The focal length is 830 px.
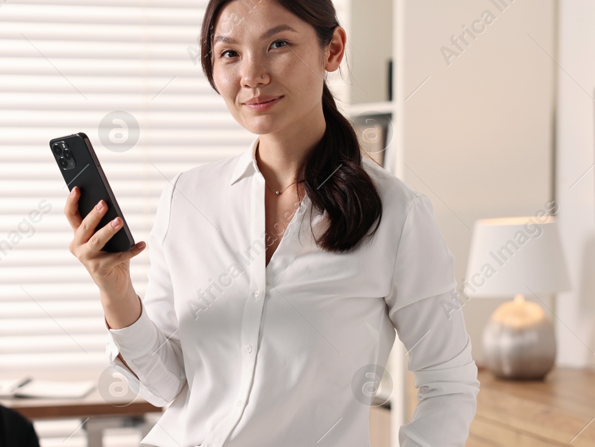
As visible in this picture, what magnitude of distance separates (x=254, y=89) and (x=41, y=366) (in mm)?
2321

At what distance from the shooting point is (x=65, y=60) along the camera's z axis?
3.19 meters

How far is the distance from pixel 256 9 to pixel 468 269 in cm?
180

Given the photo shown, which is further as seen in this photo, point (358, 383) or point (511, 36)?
point (511, 36)

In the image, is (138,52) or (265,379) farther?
(138,52)

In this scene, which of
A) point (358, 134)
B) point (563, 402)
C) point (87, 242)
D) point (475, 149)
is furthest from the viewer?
point (475, 149)

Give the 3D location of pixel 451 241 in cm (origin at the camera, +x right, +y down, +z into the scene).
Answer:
(54, 7, 294)

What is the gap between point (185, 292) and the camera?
4.11ft

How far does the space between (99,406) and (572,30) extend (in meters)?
1.99

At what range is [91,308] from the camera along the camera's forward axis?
3191mm

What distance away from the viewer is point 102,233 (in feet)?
3.69

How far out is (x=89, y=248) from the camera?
3.72 feet

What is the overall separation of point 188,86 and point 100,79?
0.35 meters

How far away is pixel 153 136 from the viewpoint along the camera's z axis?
3.28m

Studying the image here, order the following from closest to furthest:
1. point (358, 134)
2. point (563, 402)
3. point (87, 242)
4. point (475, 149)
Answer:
point (87, 242), point (358, 134), point (563, 402), point (475, 149)

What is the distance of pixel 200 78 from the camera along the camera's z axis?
3.35 metres

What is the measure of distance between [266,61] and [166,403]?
1.84 ft

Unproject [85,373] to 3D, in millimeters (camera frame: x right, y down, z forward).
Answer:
(-742, 521, 2844)

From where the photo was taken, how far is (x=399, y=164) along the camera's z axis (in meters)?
2.85

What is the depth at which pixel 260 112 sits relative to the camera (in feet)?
3.81

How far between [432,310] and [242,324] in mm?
272

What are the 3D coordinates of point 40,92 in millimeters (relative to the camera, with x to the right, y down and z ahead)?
(-984, -500, 3155)

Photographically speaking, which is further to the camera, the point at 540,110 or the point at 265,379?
the point at 540,110
